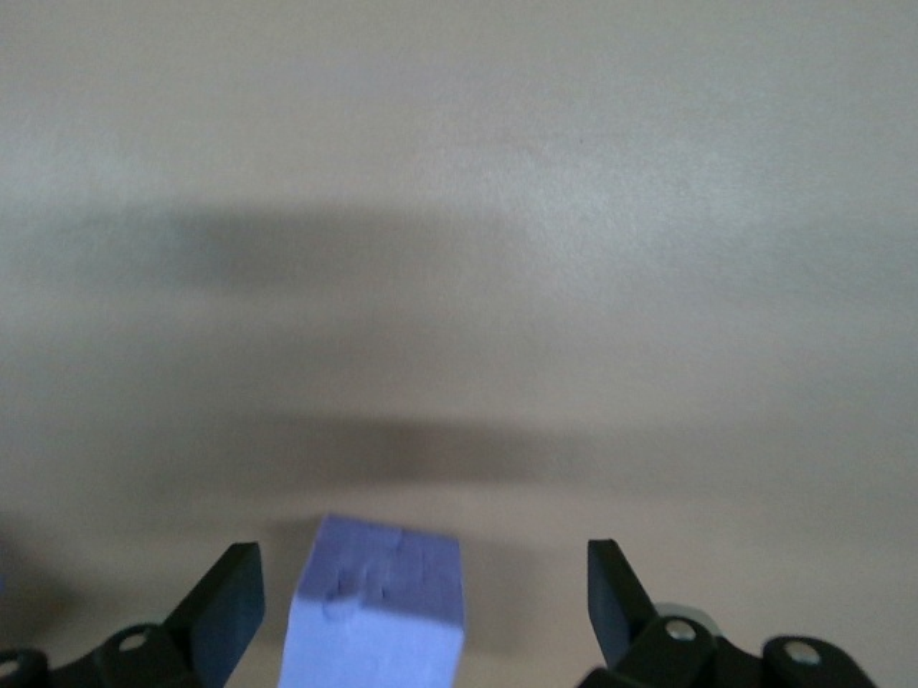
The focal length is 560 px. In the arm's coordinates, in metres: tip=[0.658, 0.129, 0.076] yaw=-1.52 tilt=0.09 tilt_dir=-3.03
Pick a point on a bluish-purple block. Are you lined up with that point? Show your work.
Bluish-purple block: pixel (376, 617)
Going straight down, the gripper lands at: (434, 447)
Error right in the picture ≈ -0.020 m
Error up in the picture ≈ -0.041 m
Picture right, in the arm's axes = (cos(yaw), sin(yaw)) = (cos(-1.52), sin(-1.52)) = (0.051, -0.999)
Picture up, in the arm's axes = (-sin(yaw), cos(yaw)) = (0.999, 0.051)
Move = error right · picture right + error up · picture up = -0.020 · (0.051, -0.999) + (-0.041) · (0.999, 0.051) = (-0.042, 0.018) m
New position = tip + move = (0.658, 0.129) + (-0.042, 0.018) = (0.616, 0.147) m
Distance to move = √((-0.042)² + 0.018²) = 0.046 m
Lined up (within 0.02 m)? 0.046 ≥ 0.02, so no
